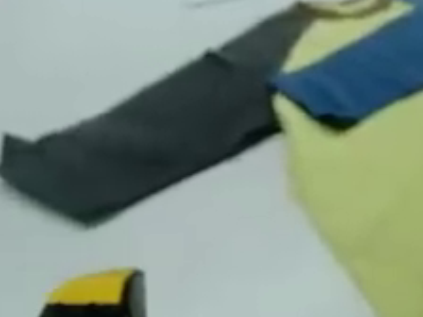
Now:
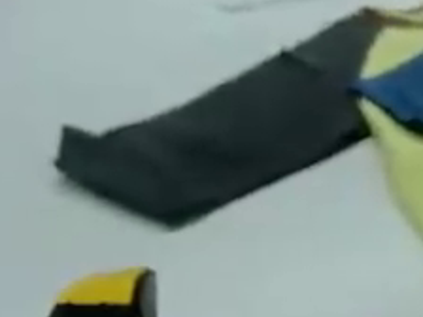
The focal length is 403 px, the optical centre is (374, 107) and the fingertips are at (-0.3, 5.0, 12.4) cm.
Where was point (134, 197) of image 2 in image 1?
[58, 199]
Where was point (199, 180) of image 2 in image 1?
[115, 180]
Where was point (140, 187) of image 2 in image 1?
[64, 189]
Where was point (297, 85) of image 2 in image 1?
[216, 84]
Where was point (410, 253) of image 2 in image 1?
[311, 253]
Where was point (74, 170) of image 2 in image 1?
[11, 176]
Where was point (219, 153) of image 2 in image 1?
[135, 154]
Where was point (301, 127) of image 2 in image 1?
[212, 125]
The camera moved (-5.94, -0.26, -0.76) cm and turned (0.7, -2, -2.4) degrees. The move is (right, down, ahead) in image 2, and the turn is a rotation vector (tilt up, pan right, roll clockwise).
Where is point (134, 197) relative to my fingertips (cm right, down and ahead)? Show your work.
Match in image 1: (58, 199)
Lens distortion: too large to triangulate
Estimated depth ~ 23.7 cm
Right of the camera ~ -16.5 cm
Down from the camera ~ 6.3 cm
Offset = (right, down, depth) - fingertips = (-16.5, 6.3, 23.7) - (-0.3, 5.0, 12.4) = (-16.2, 1.3, 11.3) cm
Between the fingers? no
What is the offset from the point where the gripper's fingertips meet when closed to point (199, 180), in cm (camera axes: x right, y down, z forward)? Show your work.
Match in image 1: (115, 180)
Lens distortion: too large to triangulate
Estimated depth ~ 26.2 cm
Right of the camera ~ -12.4 cm
Down from the camera ~ 5.2 cm
Offset = (right, down, depth) - fingertips = (-12.4, 5.2, 26.2) - (-0.3, 5.0, 12.4) = (-12.1, 0.2, 13.8) cm
Between the fingers? no
